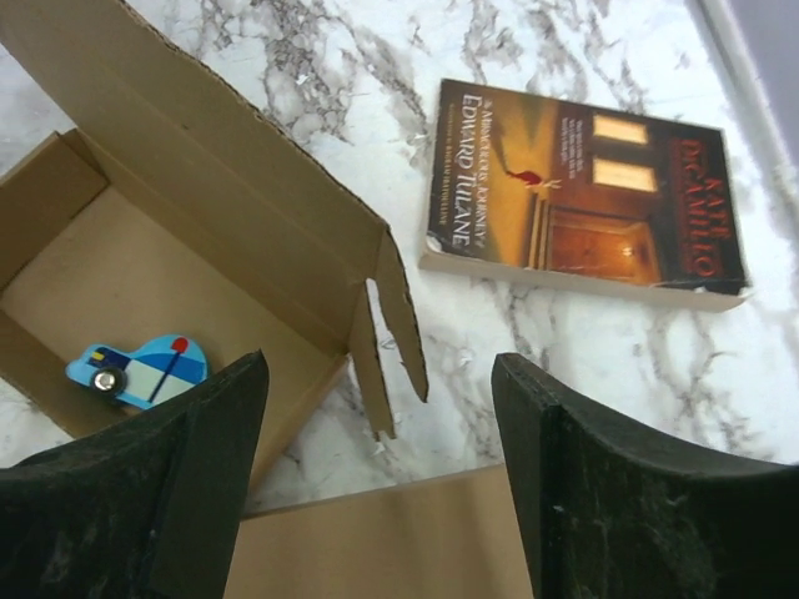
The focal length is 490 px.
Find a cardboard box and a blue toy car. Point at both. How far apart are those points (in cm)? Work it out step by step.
Cardboard box: pixel (170, 217), depth ~ 26.3 cm
Blue toy car: pixel (167, 365), depth ~ 24.9 cm
Difference in the image plane ~ 7.8 cm
Depth difference = 26.3 - 24.9 = 1.4 cm
Total distance = sqrt(difference in the image plane**2 + depth difference**2) = sqrt(7.8**2 + 1.4**2) = 7.9 cm
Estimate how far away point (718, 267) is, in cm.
29.5
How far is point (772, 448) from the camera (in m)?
0.294
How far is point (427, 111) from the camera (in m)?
0.326
